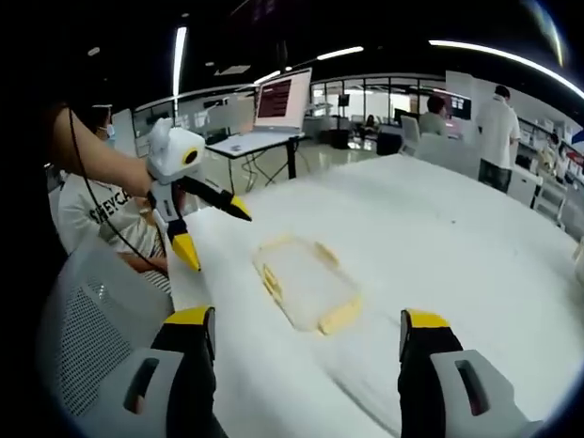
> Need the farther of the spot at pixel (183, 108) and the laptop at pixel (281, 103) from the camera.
the spot at pixel (183, 108)
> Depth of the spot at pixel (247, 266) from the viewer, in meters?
about 0.328 meters
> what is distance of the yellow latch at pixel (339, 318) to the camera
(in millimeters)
about 228 millimeters
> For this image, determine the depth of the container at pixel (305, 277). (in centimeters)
about 29.6 centimeters
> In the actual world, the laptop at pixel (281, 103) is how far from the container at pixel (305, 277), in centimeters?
about 65.3 centimeters
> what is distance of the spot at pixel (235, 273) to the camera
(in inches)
about 12.3 inches
